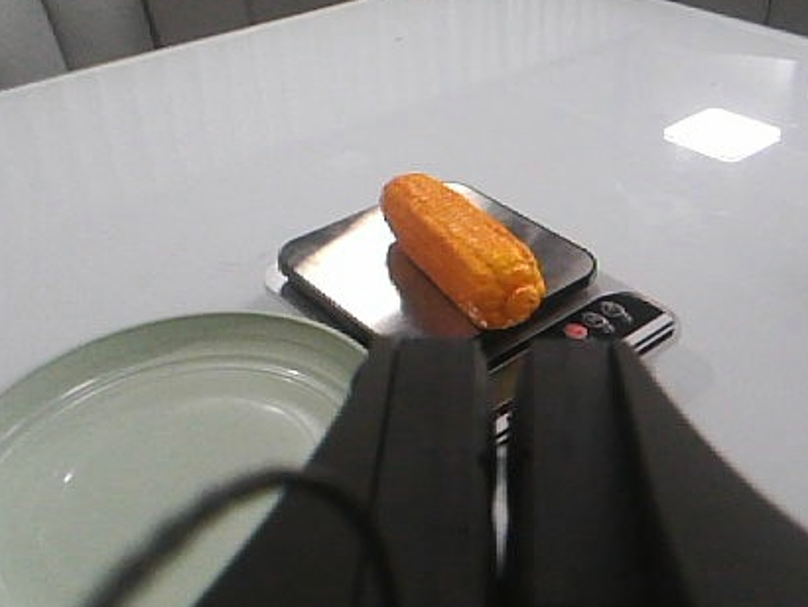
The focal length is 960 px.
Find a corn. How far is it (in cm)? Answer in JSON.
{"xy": [456, 243], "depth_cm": 49.0}
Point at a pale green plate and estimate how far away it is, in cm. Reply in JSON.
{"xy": [66, 472], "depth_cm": 43.7}
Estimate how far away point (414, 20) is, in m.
1.019
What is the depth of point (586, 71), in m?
0.890
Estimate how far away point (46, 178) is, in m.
0.711
